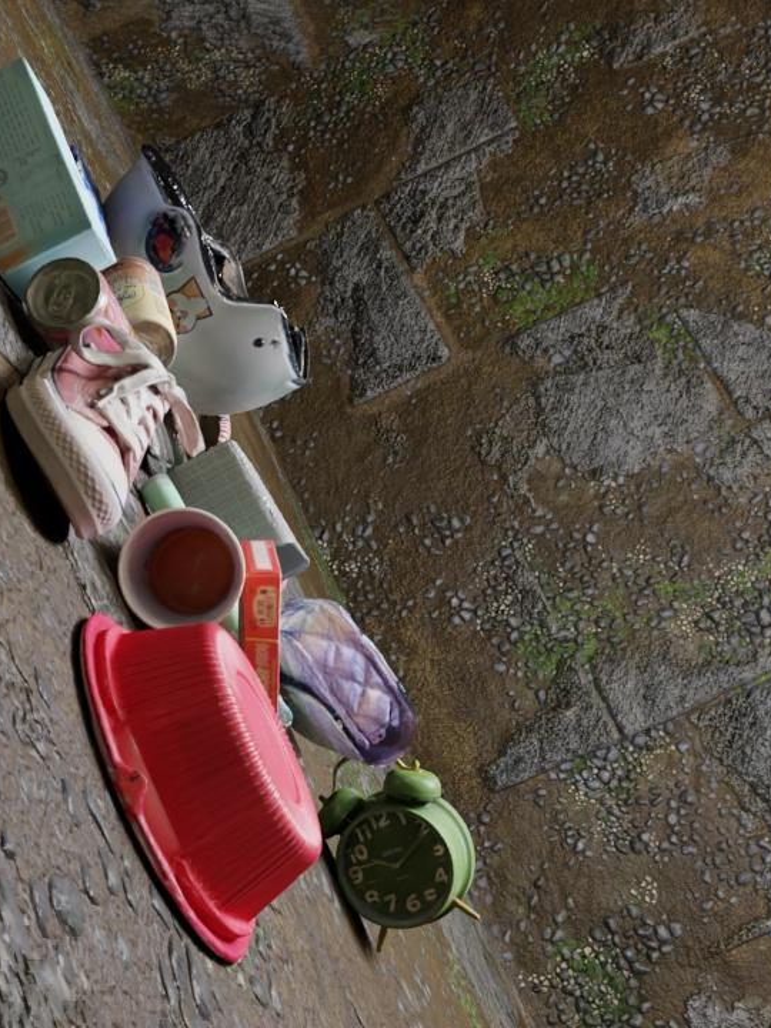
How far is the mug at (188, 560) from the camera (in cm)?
86.0
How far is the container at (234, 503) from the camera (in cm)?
114.3
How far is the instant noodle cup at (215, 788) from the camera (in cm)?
68.3
